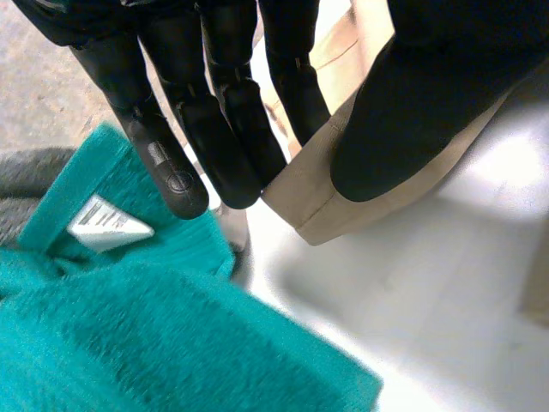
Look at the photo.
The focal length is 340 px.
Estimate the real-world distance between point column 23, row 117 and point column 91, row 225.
395 millimetres.
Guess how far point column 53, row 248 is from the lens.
234 millimetres.
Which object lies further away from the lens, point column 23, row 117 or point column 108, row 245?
Point column 23, row 117.
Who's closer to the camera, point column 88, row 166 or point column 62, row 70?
Point column 88, row 166.
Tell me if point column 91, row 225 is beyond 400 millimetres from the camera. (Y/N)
N.
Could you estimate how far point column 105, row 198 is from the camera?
207 millimetres.
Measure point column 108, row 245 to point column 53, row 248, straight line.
42 millimetres.
